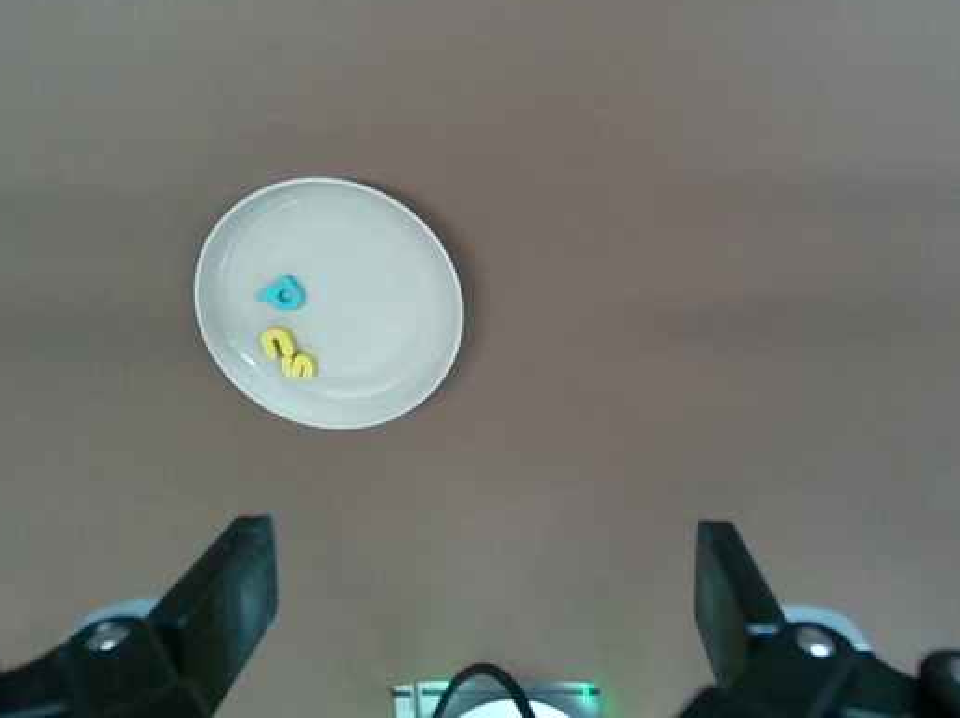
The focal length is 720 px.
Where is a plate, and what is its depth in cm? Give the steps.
Location: (331, 305)
Opposite edges: (195, 303), (463, 303)
Size in pixels = 463 - 195 = 268 px
True size ~ 19.8 cm
Distance from the camera = focal length * true size / size in pixels = 720 * 19.8 / 268 = 53.2 cm
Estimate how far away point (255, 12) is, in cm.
48.7
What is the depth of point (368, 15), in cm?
48.8
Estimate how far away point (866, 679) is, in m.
0.100
